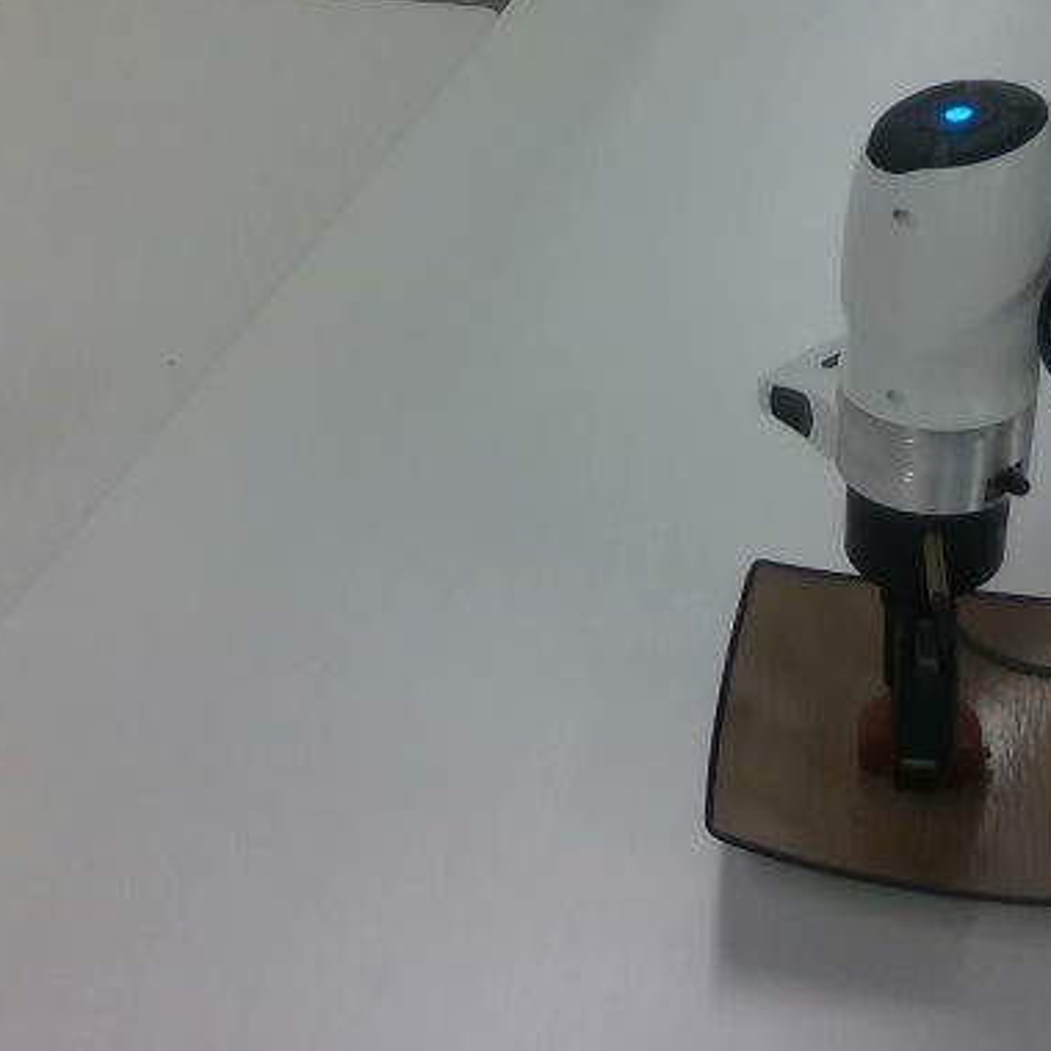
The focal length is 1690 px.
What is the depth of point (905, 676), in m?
0.776
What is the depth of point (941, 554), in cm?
77.1
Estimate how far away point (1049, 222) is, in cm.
68.8
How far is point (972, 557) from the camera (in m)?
0.774
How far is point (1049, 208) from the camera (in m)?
0.684
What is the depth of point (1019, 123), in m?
0.673
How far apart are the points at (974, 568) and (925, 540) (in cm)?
2.9
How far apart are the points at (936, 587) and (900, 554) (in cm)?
2.4
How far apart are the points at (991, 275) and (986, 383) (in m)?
0.055
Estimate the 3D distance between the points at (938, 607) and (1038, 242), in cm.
19.2
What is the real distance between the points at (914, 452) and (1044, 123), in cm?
15.1
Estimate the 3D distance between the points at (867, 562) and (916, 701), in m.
0.067
